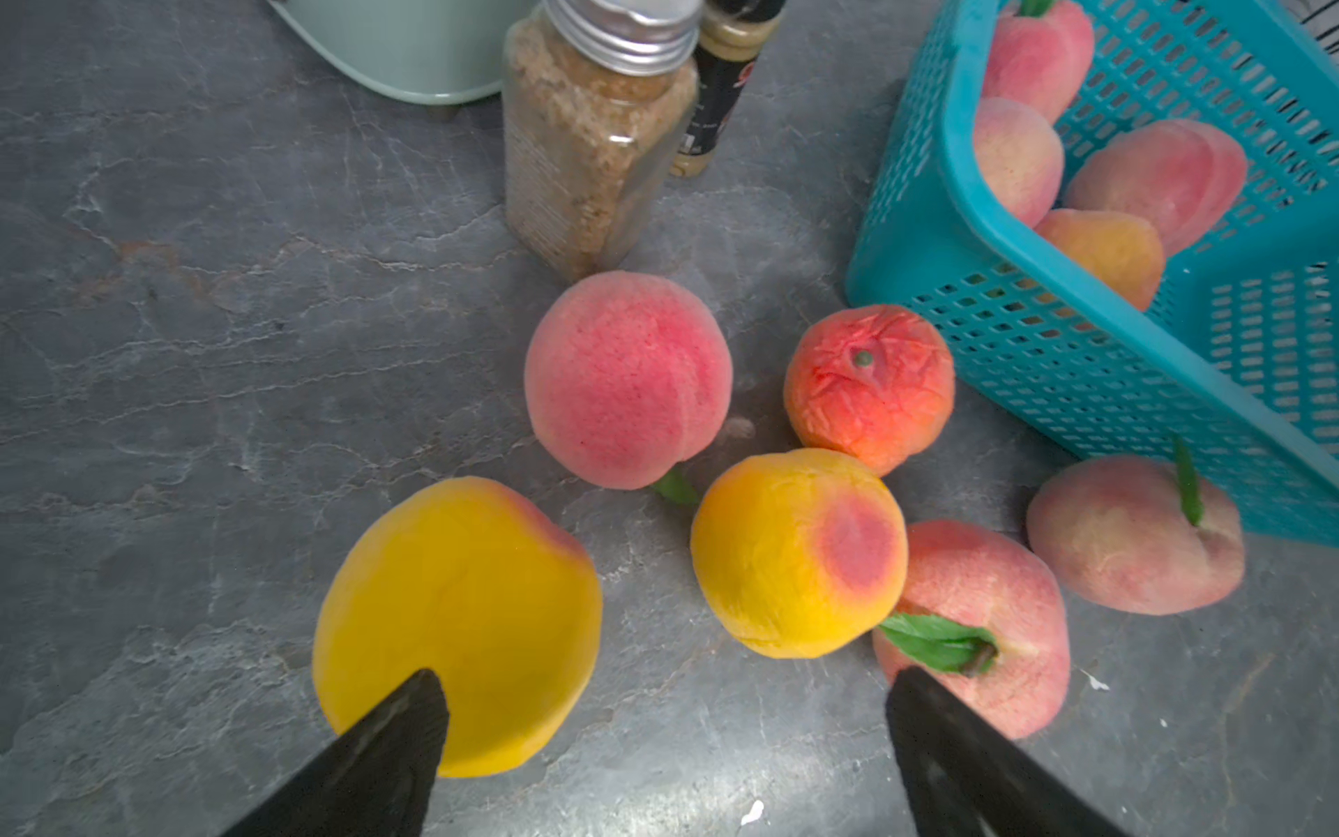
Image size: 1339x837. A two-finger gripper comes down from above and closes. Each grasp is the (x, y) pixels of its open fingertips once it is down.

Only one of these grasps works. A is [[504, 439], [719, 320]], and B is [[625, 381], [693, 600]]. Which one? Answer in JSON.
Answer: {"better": "A", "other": "finger_hits_object"}

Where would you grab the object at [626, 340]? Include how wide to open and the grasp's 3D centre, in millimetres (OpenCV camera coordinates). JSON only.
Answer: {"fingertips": [[520, 296], [725, 469]], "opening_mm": 90, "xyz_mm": [-14, -12, 163]}

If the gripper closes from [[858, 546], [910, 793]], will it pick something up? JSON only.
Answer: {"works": false, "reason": "finger_hits_object"}

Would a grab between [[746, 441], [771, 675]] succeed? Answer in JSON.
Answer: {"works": true}

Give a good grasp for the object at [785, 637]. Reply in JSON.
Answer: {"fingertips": [[790, 684], [791, 425]]}

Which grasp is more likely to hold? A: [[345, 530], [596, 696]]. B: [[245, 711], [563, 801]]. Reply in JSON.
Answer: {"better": "A", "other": "slips"}

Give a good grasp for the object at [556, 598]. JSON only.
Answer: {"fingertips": [[331, 552], [613, 659]]}

